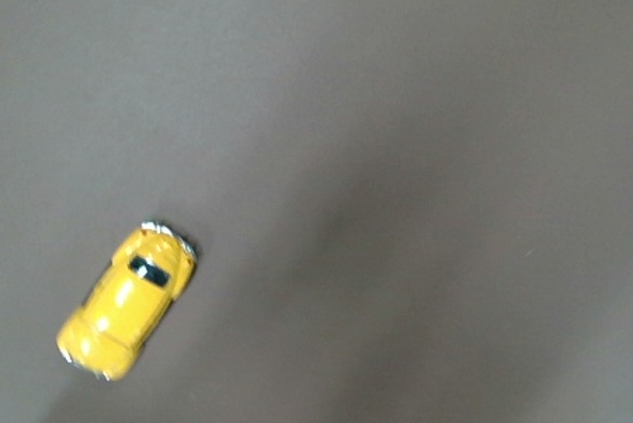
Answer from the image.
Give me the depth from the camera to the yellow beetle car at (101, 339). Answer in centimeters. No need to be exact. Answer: Roughly 34cm.
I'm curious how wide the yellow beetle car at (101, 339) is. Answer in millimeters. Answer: Roughly 44mm.
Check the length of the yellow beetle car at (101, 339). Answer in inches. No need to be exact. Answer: Roughly 4in.
